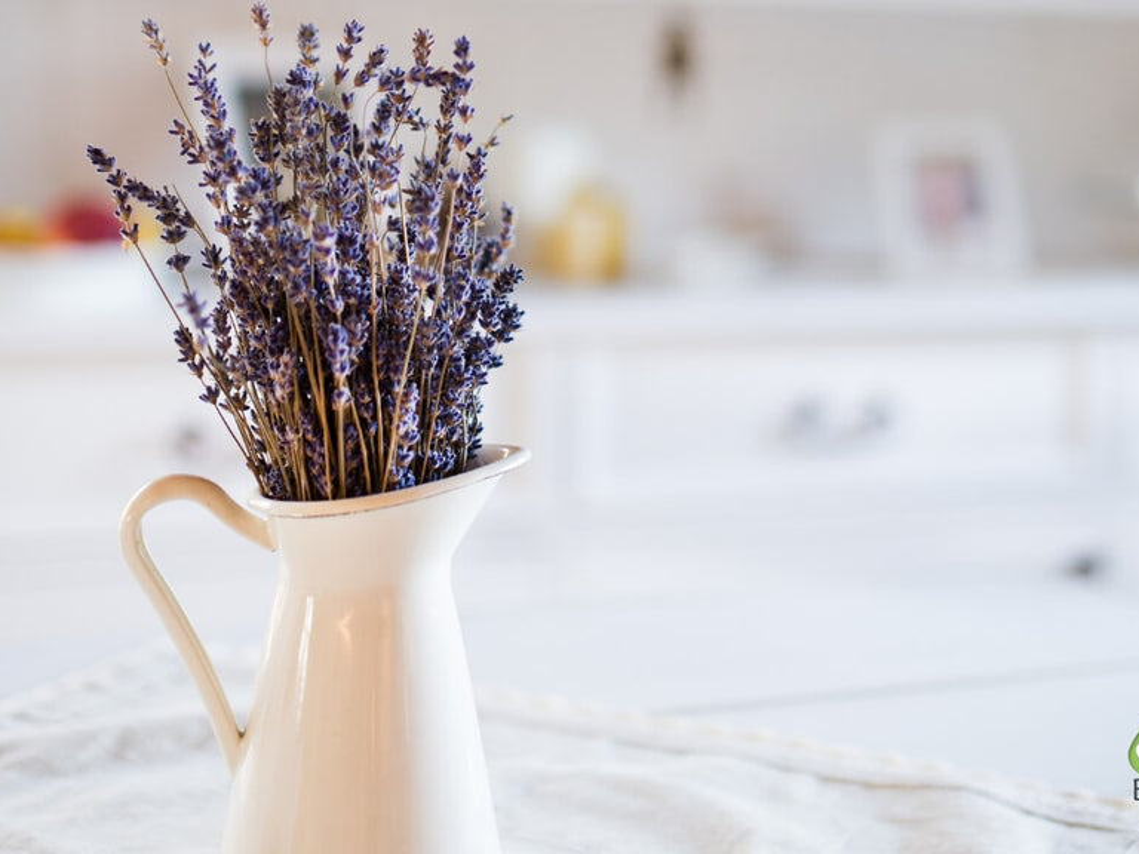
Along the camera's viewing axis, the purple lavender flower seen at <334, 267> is 108.4 cm out.
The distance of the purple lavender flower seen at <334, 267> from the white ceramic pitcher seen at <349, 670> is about 22.4 cm.
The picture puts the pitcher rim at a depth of 111.2 cm.
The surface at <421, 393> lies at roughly 113.8 cm from the camera.
